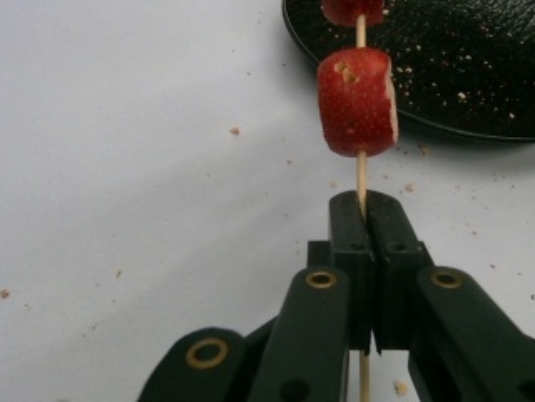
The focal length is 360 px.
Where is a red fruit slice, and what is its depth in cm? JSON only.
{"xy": [355, 87], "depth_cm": 8.2}
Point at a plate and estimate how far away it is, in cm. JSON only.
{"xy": [500, 77], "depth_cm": 22.8}
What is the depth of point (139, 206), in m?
0.148
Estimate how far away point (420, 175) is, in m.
0.181
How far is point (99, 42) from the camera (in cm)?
20.5
